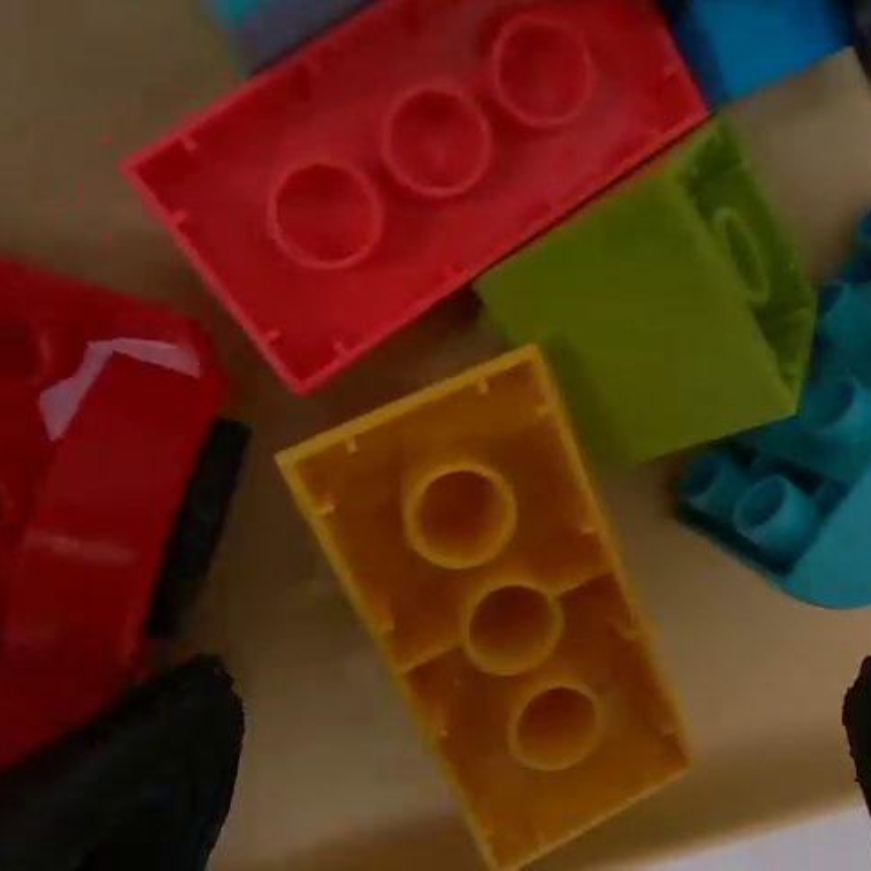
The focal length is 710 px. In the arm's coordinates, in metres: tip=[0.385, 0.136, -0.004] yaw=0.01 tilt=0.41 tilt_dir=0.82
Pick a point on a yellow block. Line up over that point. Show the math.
Yellow block: pixel (510, 626)
Spot straight below the gripper: (538, 699)
Gap right in the image ≈ -0.004 m
Gap up in the image ≈ 0.010 m
Image right, in the arm's axes = (cos(yaw), sin(yaw)) = (cos(0.01), sin(0.01)) = (1.000, 0.010)
Image up, in the arm's axes = (-sin(yaw), cos(yaw)) = (-0.010, 1.000)
Move = gap right × image right + gap up × image up = -0.004 × (1.000, 0.010) + 0.010 × (-0.010, 1.000) = (-0.004, 0.010) m
Goal = tip + move = (0.385, 0.136) + (-0.004, 0.010) = (0.381, 0.146) m
Length of the move = √((-0.004)² + 0.010²) = 0.011 m
Already lined up (within 0.02 m)? 0.011 < 0.02, so yes
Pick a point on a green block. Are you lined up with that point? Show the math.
Green block: pixel (655, 309)
Spot straight below the gripper: (538, 699)
Gap right in the image ≈ 0.012 m
Gap up in the image ≈ 0.051 m
Image right, in the arm's axes = (cos(yaw), sin(yaw)) = (cos(0.01), sin(0.01)) = (1.000, 0.010)
Image up, in the arm's axes = (-sin(yaw), cos(yaw)) = (-0.010, 1.000)
Move = gap right × image right + gap up × image up = 0.012 × (1.000, 0.010) + 0.051 × (-0.010, 1.000) = (0.011, 0.051) m
Goal = tip + move = (0.385, 0.136) + (0.011, 0.051) = (0.396, 0.187) m
Length of the move = √(0.011² + 0.051²) = 0.052 m
Lined up (within 0.02 m)? 0.052 ≥ 0.02, so no
